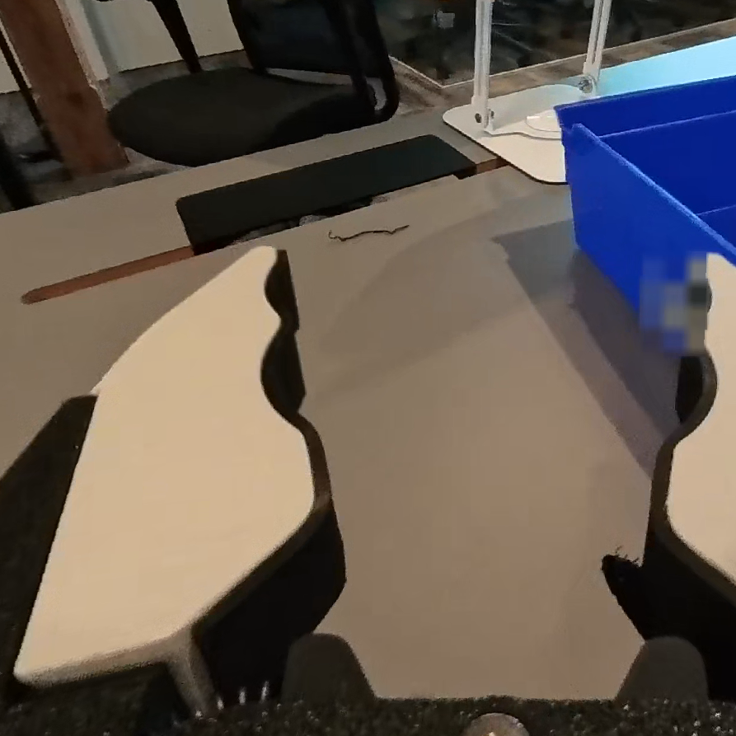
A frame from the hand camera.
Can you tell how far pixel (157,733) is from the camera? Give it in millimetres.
64 millimetres
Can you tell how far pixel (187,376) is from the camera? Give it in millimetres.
98 millimetres
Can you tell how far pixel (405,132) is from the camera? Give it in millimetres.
674 millimetres
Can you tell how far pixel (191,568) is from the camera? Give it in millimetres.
73 millimetres
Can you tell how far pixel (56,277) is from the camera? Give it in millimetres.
546 millimetres
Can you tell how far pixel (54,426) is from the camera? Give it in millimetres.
93 millimetres
